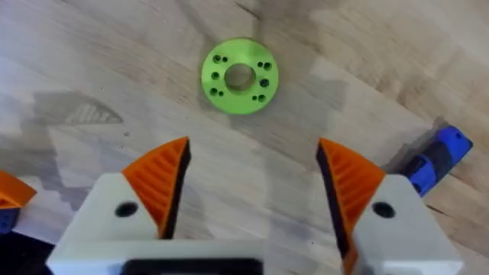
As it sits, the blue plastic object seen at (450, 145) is 39 mm tall.
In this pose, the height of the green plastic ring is 22 mm.
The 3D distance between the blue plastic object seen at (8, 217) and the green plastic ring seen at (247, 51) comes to 419 mm.
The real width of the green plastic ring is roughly 89 mm.
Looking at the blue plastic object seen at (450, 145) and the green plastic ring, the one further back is the blue plastic object.
